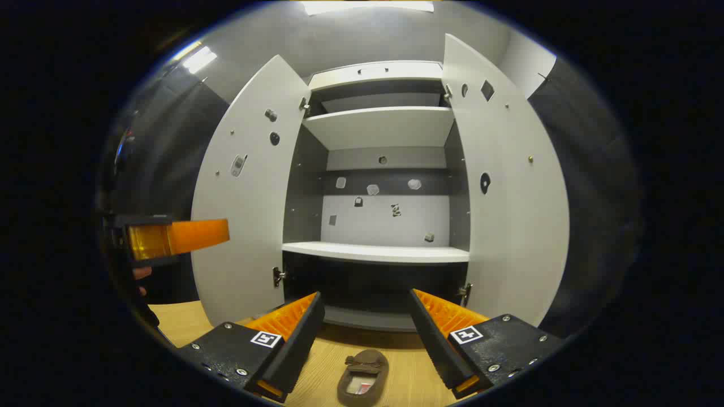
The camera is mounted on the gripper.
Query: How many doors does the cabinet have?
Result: The cabinet has two doors.
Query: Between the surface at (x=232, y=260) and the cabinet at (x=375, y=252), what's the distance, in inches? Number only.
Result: 13.2
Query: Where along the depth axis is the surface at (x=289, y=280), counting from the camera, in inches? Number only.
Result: 19.3
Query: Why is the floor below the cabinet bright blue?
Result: The surface below the cabinet isn't blue; it's a light wood colour.
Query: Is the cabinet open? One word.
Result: Yes
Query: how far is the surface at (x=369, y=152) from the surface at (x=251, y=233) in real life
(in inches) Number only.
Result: 24.0
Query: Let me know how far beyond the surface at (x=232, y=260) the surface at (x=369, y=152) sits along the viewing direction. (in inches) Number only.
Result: 19.1
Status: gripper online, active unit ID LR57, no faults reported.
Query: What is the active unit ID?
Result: The active unit ID is LR57.
